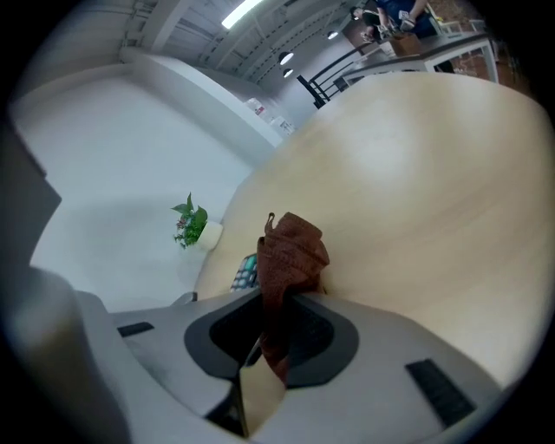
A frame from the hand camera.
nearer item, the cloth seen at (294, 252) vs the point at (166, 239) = the cloth seen at (294, 252)
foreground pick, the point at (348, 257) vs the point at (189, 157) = the point at (348, 257)
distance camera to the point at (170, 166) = 0.61 m
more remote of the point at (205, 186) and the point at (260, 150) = the point at (260, 150)
